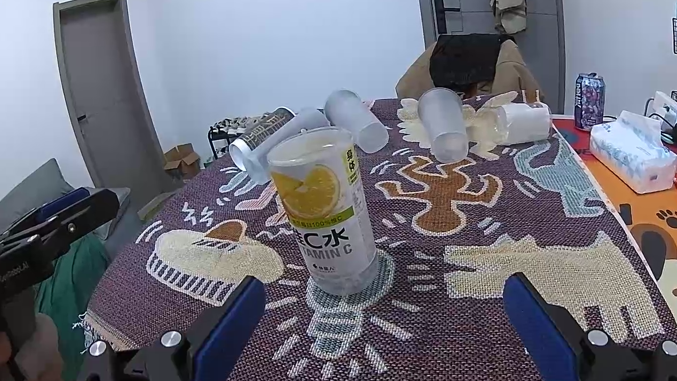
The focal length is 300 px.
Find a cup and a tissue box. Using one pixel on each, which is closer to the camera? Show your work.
Cup: at (438, 104), depth ≈ 48.8 cm
Tissue box: at (627, 144), depth ≈ 31.9 cm
Depths: 31.9 < 48.8
Answer: tissue box
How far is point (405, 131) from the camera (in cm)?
58.5
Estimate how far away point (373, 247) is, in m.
0.241
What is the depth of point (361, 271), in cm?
23.5
